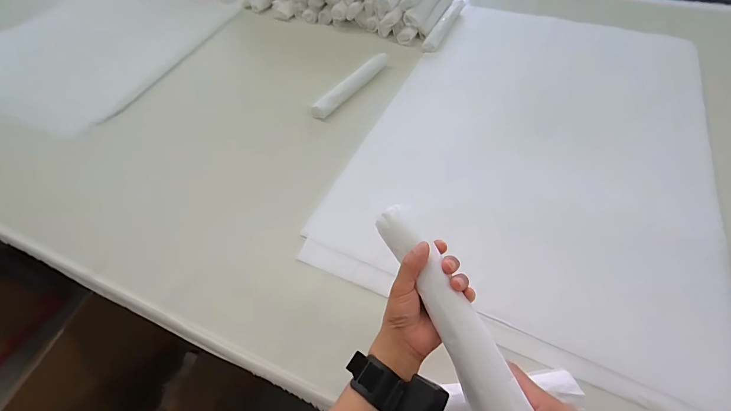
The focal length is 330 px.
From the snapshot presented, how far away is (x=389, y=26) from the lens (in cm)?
106.2

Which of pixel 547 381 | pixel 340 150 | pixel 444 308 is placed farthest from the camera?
pixel 340 150

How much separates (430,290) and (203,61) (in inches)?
48.52

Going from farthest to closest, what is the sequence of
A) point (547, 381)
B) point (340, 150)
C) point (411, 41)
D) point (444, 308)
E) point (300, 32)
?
1. point (300, 32)
2. point (411, 41)
3. point (340, 150)
4. point (547, 381)
5. point (444, 308)

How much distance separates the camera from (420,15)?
1047 mm

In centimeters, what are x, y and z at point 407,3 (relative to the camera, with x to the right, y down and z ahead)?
(12.8, -62.2, 102.1)

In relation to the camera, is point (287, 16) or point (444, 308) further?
point (287, 16)

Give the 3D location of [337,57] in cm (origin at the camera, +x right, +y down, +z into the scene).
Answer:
(-9.3, -49.3, 110.6)

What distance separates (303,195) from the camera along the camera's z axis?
0.770m

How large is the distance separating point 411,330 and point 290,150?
61.4 centimetres

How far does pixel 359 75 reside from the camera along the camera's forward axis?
94.3 cm

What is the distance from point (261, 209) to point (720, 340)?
85.1 cm

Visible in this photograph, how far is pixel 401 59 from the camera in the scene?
1023 millimetres

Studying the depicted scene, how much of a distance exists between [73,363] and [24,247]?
2.163 ft

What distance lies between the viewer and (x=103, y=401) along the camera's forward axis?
1.318 m

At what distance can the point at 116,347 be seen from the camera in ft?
4.441

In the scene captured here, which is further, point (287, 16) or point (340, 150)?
point (287, 16)

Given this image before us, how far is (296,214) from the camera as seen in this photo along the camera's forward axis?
754 millimetres

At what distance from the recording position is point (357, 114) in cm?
88.9

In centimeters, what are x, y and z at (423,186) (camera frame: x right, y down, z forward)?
(13.5, -4.5, 77.0)

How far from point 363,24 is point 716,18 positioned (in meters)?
1.137

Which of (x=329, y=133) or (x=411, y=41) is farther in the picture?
(x=411, y=41)

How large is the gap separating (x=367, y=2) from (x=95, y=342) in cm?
160.0
